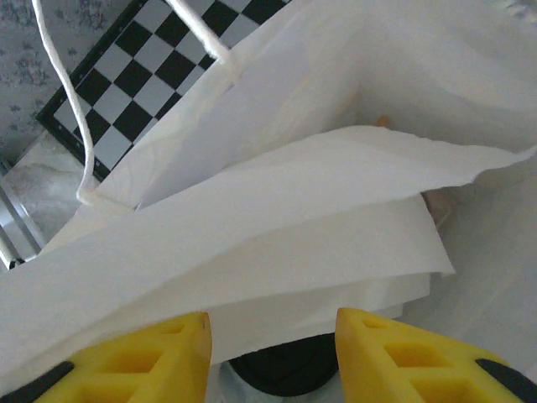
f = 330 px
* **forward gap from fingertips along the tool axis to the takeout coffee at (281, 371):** 7.5 cm
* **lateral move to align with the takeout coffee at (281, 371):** right by 0.7 cm
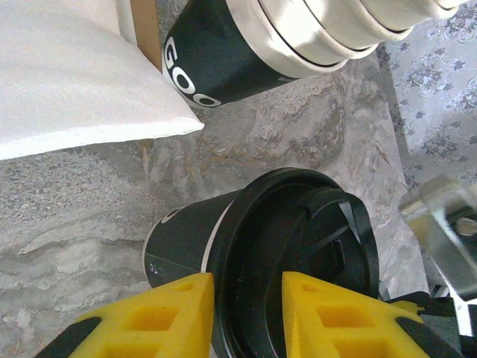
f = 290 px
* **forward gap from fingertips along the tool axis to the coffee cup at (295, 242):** 1.2 cm
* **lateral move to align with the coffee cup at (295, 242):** right by 1.7 cm
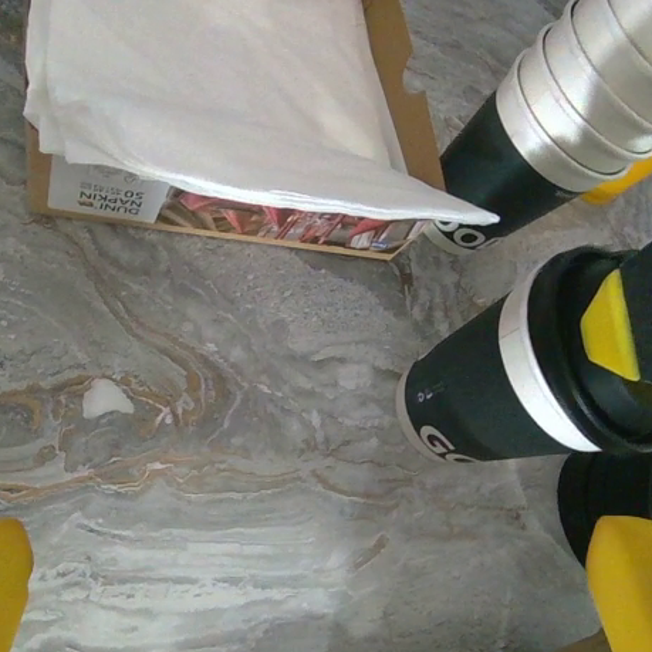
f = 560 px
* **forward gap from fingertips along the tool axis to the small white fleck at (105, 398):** 14.3 cm
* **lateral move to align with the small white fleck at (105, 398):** left by 8.9 cm
